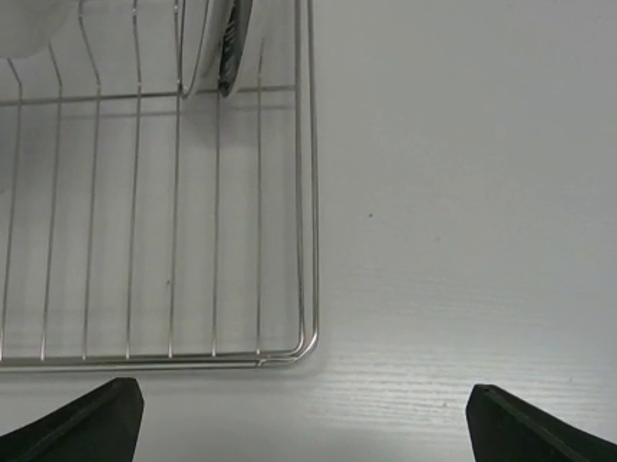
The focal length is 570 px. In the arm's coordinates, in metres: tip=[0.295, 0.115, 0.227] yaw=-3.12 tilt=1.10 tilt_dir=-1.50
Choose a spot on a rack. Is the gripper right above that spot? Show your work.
Rack: pixel (49, 214)
Where the gripper would land: (337, 430)
Error right in the picture ≈ -0.213 m
Error up in the picture ≈ 0.161 m
Picture right, in the arm's axes = (cos(yaw), sin(yaw)) = (cos(-3.12), sin(-3.12)) = (-1.000, -0.022)
Picture up, in the arm's axes = (-sin(yaw), cos(yaw)) = (0.022, -1.000)
Move = error right · picture right + error up · picture up = -0.213 · (-1.000, -0.022) + 0.161 · (0.022, -1.000) = (0.217, -0.156) m
Target = tip + move = (0.295, 0.115) + (0.217, -0.156) = (0.512, -0.041) m
Length of the move = √(0.217² + (-0.156)²) = 0.267 m
Lined up (within 0.02 m)? 0.267 ≥ 0.02, so no
